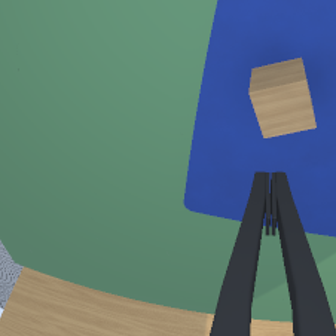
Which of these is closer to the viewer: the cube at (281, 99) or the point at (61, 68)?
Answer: cube at (281, 99)
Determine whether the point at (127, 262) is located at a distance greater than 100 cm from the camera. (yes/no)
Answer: No
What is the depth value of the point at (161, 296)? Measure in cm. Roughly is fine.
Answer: 65
